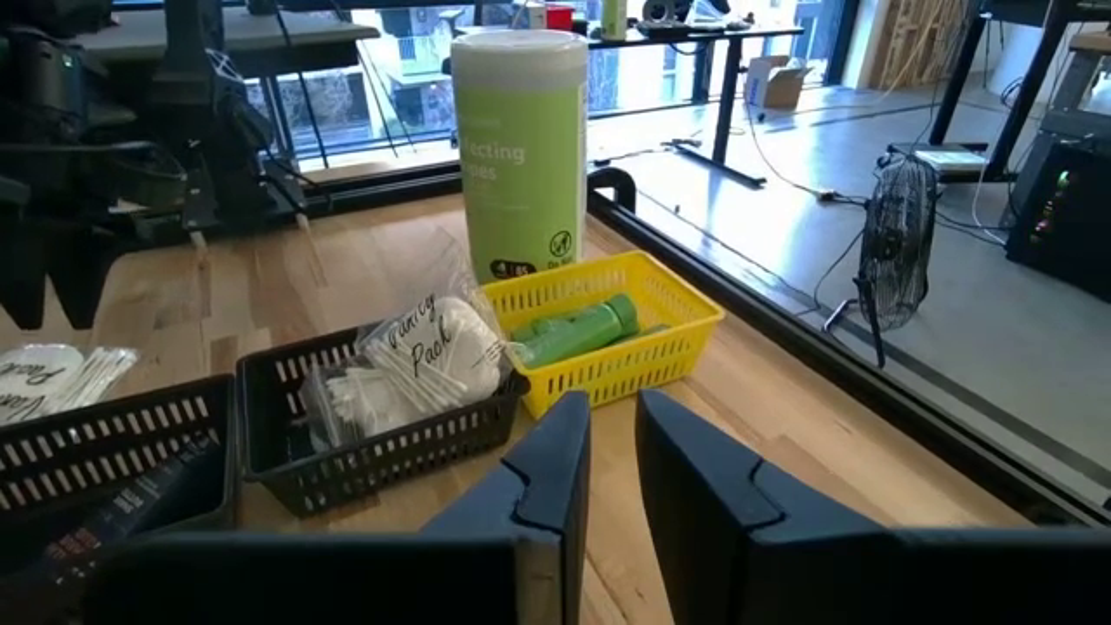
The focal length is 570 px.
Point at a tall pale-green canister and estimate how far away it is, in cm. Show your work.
Position in the image: (518, 146)
Opposite edges: (460, 156), (585, 156)
Size in pixels = 585 - 460 = 125 px
Actual size ~ 10.0 cm
Depth = focal length * actual size / size in pixels = 570 * 10.0 / 125 = 45.6 cm
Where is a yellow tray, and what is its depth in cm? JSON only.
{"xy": [641, 367], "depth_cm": 38.3}
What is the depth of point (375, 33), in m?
1.074
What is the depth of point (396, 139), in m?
3.415
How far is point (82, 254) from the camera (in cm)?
43.7
